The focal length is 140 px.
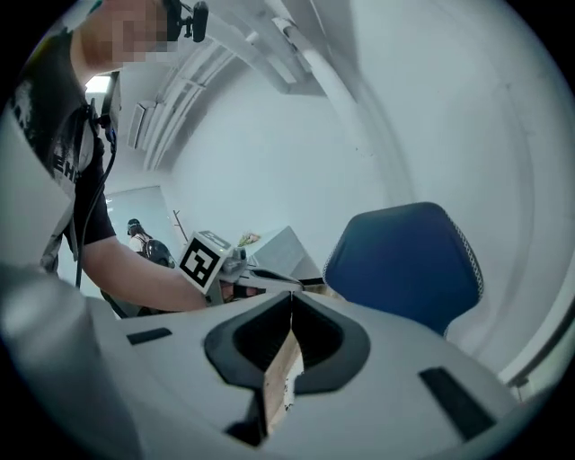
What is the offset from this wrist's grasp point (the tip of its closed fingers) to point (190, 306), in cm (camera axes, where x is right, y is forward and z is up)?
(-15.1, 6.2, -7.2)

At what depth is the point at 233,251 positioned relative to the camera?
22.2 cm

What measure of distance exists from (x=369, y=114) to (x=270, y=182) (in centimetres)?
105.3

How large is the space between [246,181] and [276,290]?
5.027 feet

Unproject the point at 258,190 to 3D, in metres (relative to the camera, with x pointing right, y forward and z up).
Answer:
(-0.361, 1.464, 0.421)

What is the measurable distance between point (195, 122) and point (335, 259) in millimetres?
2697

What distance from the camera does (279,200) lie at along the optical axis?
1.402 metres

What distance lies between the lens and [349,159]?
102.6 cm

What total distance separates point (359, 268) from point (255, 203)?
1.359 m

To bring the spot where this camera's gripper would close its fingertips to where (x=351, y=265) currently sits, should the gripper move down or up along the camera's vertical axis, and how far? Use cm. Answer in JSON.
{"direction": "down", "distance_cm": 7.2}

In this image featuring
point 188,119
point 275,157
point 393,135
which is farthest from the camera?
point 188,119

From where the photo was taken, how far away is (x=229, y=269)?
0.184m

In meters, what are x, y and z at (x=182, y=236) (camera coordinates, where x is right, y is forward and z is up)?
(-2.162, 2.306, -0.182)

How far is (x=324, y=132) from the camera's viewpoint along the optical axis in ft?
3.385

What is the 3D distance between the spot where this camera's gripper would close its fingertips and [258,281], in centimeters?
9.7

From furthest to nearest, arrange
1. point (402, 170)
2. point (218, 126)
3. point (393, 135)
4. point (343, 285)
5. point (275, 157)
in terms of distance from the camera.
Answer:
point (218, 126), point (275, 157), point (402, 170), point (393, 135), point (343, 285)

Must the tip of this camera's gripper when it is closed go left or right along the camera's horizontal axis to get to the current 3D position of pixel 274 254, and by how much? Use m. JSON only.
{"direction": "left", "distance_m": 0.128}

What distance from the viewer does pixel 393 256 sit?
1.042ft

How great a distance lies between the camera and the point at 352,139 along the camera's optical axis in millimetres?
557

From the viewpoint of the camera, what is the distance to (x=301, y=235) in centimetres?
142.6

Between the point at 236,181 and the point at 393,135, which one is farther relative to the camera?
the point at 236,181

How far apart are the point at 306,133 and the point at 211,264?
1324 millimetres

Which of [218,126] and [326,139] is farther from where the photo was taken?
[218,126]

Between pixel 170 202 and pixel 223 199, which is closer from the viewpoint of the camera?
pixel 223 199

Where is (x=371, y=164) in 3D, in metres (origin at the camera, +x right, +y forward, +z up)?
(0.369, 0.536, 0.287)

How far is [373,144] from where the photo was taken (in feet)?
1.646

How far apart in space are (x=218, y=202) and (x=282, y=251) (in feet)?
4.074
